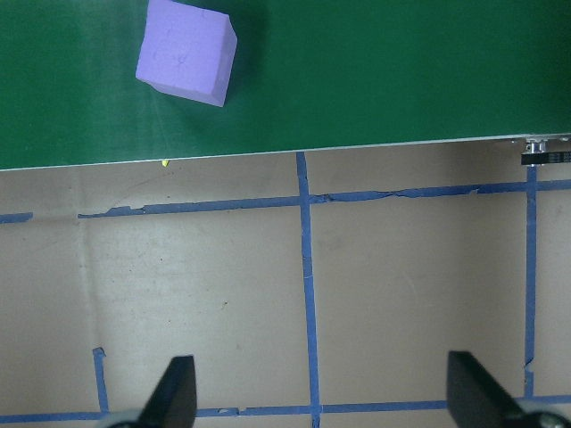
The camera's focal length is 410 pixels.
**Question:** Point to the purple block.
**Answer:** (186, 52)

